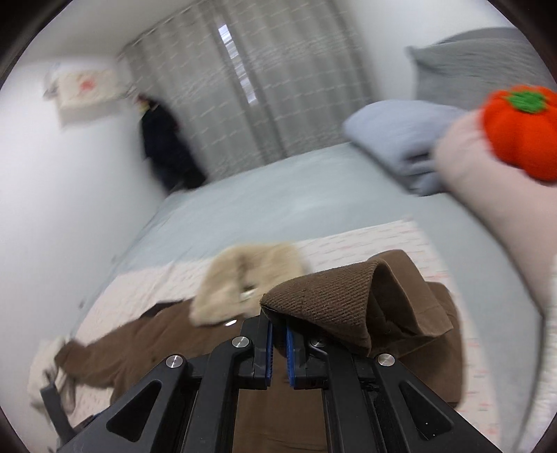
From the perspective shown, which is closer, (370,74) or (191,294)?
(191,294)

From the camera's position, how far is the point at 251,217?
2.523ft

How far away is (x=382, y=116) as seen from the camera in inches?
29.18

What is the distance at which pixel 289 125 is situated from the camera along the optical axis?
199.0 centimetres

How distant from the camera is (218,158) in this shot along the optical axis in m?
2.19

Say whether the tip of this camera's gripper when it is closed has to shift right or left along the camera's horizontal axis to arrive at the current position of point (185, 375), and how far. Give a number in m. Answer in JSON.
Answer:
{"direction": "left", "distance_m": 0.036}

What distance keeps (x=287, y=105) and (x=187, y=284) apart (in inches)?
79.31

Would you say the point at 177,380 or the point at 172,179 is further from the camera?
the point at 172,179

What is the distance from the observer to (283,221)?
26.66 inches

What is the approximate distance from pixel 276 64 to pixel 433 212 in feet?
6.78

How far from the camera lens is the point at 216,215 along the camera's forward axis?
2.991ft

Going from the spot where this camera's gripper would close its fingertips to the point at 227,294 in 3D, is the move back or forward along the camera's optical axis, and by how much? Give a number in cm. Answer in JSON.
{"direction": "forward", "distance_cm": 29.0}

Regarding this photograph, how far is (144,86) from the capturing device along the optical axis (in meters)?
1.59

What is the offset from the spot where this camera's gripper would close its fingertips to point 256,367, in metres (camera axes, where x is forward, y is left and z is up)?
(-0.058, 0.010, -0.010)

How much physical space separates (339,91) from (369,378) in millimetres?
2381

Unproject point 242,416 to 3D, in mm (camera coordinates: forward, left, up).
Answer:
(224, 52, -238)

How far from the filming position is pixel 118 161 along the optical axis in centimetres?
155.5

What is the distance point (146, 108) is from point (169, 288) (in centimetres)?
230.1

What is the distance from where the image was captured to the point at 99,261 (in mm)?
1261

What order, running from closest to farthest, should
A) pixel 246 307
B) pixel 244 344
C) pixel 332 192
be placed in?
pixel 244 344 < pixel 246 307 < pixel 332 192

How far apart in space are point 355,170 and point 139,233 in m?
1.28

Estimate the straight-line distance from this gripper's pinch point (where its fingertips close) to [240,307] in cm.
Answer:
26.6

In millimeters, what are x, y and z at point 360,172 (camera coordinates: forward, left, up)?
(803, -324, 289)

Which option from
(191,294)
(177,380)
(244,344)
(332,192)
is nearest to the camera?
(177,380)

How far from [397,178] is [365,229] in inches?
11.35

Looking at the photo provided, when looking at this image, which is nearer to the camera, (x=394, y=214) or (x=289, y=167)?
(x=394, y=214)

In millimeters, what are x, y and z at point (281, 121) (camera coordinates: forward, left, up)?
(1961, -7, 1257)
